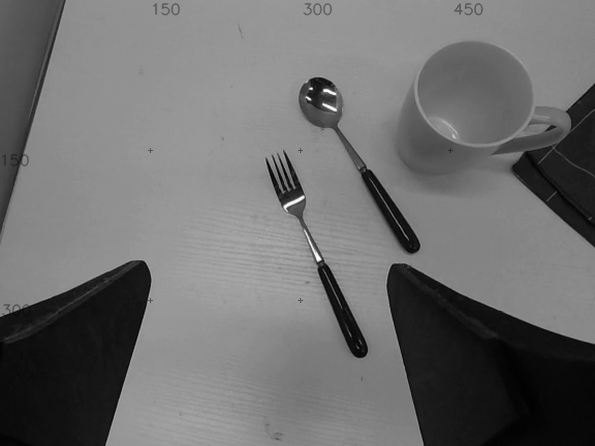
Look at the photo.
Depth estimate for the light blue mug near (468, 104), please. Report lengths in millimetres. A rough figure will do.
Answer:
343mm.
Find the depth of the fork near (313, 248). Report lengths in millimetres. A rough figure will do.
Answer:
360mm.
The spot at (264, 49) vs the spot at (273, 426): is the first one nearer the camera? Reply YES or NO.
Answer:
NO.
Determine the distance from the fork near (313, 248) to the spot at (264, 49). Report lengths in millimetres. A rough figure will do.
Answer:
206mm.
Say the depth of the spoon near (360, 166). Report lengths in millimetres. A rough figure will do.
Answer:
371mm.
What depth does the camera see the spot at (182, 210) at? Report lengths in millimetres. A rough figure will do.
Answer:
372mm.
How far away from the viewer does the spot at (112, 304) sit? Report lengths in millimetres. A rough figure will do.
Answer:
117mm.
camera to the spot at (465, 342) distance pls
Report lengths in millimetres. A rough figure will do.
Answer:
89mm.
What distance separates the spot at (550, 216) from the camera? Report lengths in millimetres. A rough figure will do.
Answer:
364mm.
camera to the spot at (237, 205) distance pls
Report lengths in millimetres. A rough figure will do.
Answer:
372mm.
